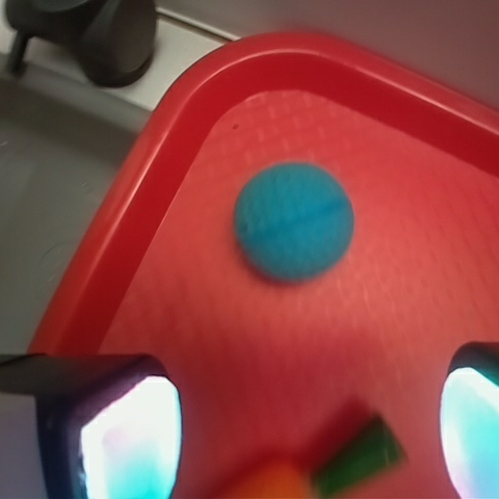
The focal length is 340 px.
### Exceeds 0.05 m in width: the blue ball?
Nope.

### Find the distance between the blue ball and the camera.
0.103 m.

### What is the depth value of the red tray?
0.125 m.

